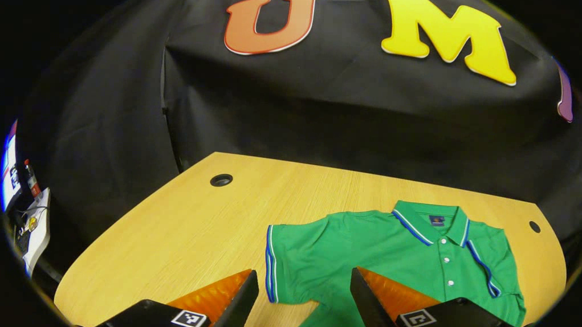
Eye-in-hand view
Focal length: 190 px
how far away is the wooden table near (x=180, y=236) from the green polo shirt near (x=374, y=253)
A) 209 mm
B) 137 mm
C) 89 mm
D) 321 mm
D
Camera-wise, the point at (x=338, y=78) or the wooden table near (x=180, y=236), which is closer?
A) the point at (x=338, y=78)
B) the wooden table near (x=180, y=236)
B
Give me the depth of the green polo shirt near (x=374, y=253).
A) 130 mm
B) 202 mm
B
Which of the point at (x=423, y=78) and the point at (x=162, y=192) is at the greater distance from the camera?
A) the point at (x=162, y=192)
B) the point at (x=423, y=78)
A
Let me know the depth of the point at (x=194, y=189).
A) 214 mm
B) 740 mm
C) 398 mm
C
Check which of the point at (x=237, y=292) and the point at (x=413, y=155) is farther from the camera.
A) the point at (x=237, y=292)
B) the point at (x=413, y=155)
B
